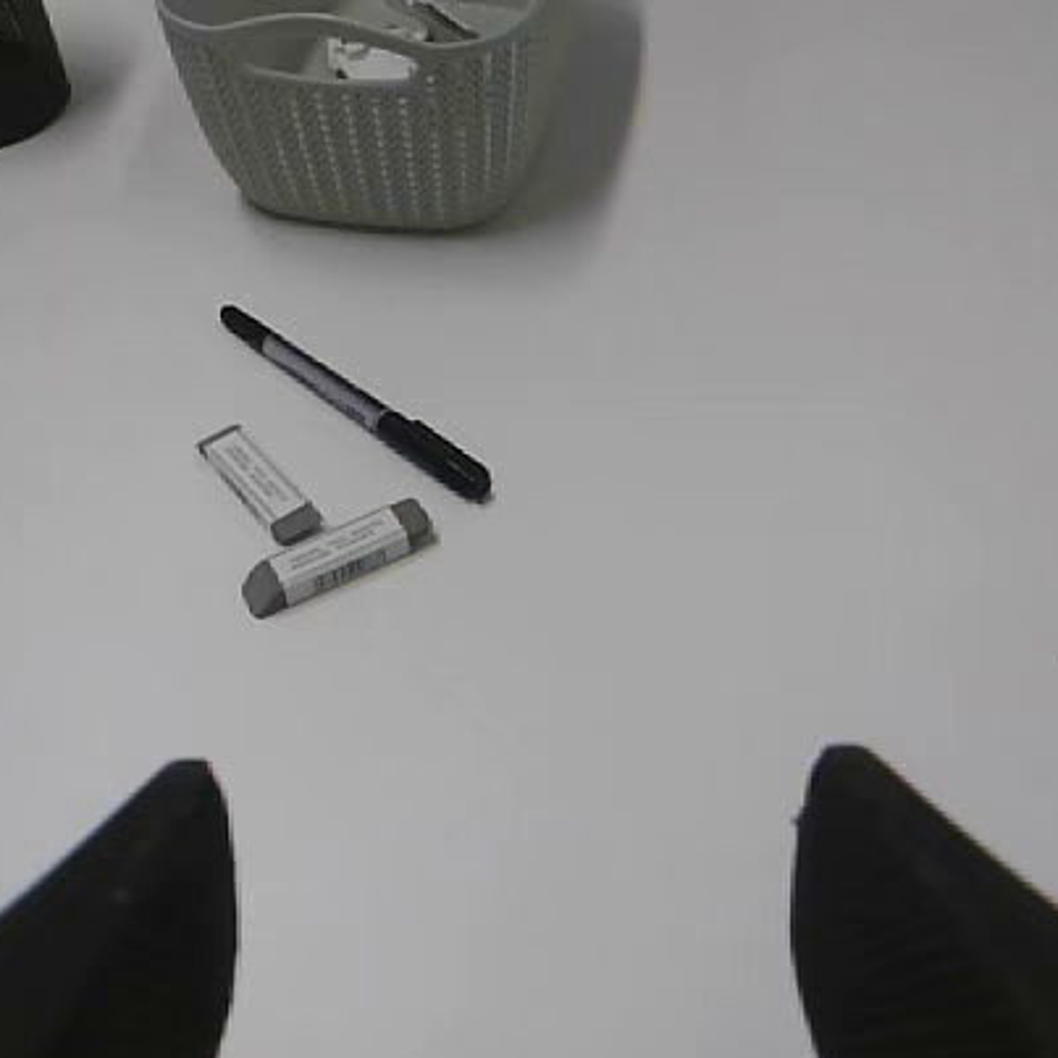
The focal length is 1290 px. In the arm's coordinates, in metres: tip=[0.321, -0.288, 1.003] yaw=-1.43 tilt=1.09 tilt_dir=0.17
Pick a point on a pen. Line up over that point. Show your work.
Pen: at (358, 400)
Spot straight below the gripper: below the image
Offset right in the image ≈ -0.064 m
Offset up in the image ≈ 0.283 m
Image right, in the arm's axes = (cos(yaw), sin(yaw)) = (cos(-1.43), sin(-1.43)) = (0.140, -0.990)
Image up, in the arm's axes = (-sin(yaw), cos(yaw)) = (0.990, 0.140)
Move = offset right * image right + offset up * image up = -0.064 * (0.140, -0.990) + 0.283 * (0.990, 0.140) = (0.271, 0.103) m
Target = tip + move = (0.321, -0.288) + (0.271, 0.103) = (0.592, -0.185) m
Distance to move = sqrt(0.271^2 + 0.103^2) = 0.290 m
Already lined up (within 0.02 m)? 0.290 >= 0.02, so no
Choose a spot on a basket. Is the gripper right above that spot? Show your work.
Basket: at (392, 135)
Spot straight below the gripper: below the image
Offset right in the image ≈ -0.050 m
Offset up in the image ≈ 0.377 m
Image right, in the arm's axes = (cos(yaw), sin(yaw)) = (cos(-1.43), sin(-1.43)) = (0.140, -0.990)
Image up, in the arm's axes = (-sin(yaw), cos(yaw)) = (0.990, 0.140)
Move = offset right * image right + offset up * image up = -0.050 * (0.140, -0.990) + 0.377 * (0.990, 0.140) = (0.366, 0.102) m
Target = tip + move = (0.321, -0.288) + (0.366, 0.102) = (0.687, -0.186) m
Distance to move = sqrt(0.366^2 + 0.102^2) = 0.380 m
Lined up (within 0.02 m)? 0.380 >= 0.02, so no
